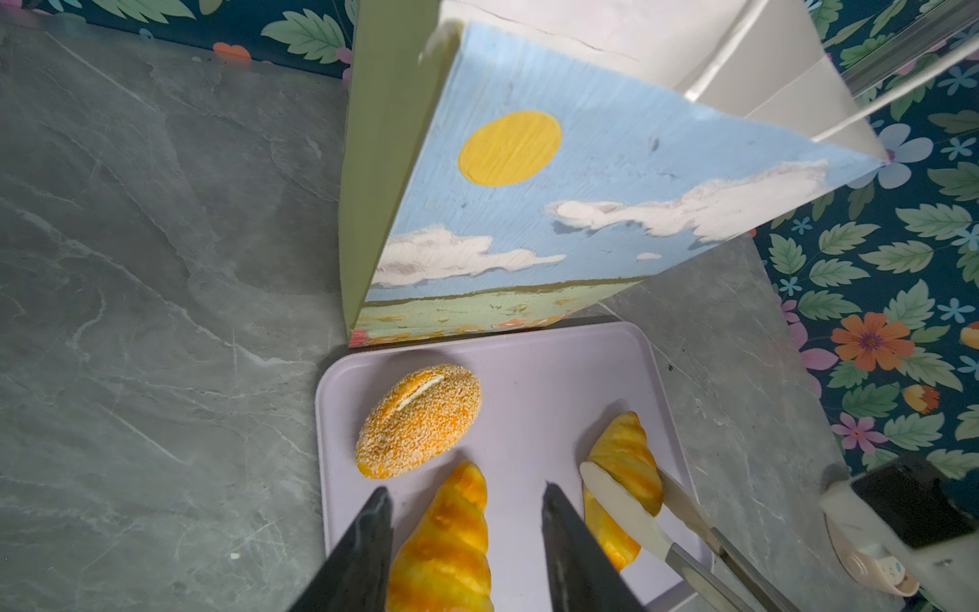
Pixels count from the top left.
<question>to reach the lilac tray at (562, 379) do the jaws go right?</question>
<answer>Yes.</answer>
<question>How far ahead of the fingertips is the lilac tray, measured along the gripper's pointing direction? No need to be exact.</question>
<answer>Approx. 238 millimetres.</answer>
<question>Along the line the hand is pointing, how far ahead of the fingertips does the seed-speckled bun lie? No need to be exact.</question>
<answer>Approx. 132 millimetres.</answer>
<question>Verify: TCP axis passes within 46 millimetres of the seed-speckled bun.</question>
<answer>No.</answer>
